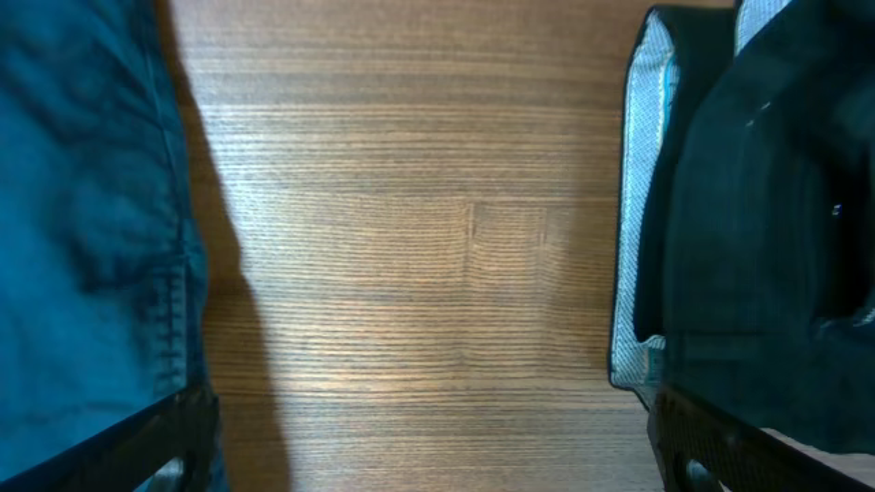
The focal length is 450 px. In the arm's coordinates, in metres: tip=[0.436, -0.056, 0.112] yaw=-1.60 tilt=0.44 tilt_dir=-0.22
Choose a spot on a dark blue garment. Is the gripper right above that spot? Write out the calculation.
Dark blue garment: at (101, 248)
Going straight down, the gripper lands at: (414, 309)
Offset right in the image ≈ -0.112 m
Offset up in the image ≈ 0.031 m
Image right, in the arm's axes = (cos(yaw), sin(yaw)) = (cos(-1.60), sin(-1.60)) = (-0.029, -1.000)
Image up, in the arm's axes = (-sin(yaw), cos(yaw)) = (1.000, -0.029)
Move = offset right × image right + offset up × image up = -0.112 × (-0.029, -1.000) + 0.031 × (1.000, -0.029) = (0.034, 0.111) m
Target = tip + move = (0.436, -0.056) + (0.034, 0.111) = (0.470, 0.055) m
Distance to move = √(0.034² + 0.111²) = 0.116 m
Lined up (within 0.02 m)? 0.116 ≥ 0.02, so no
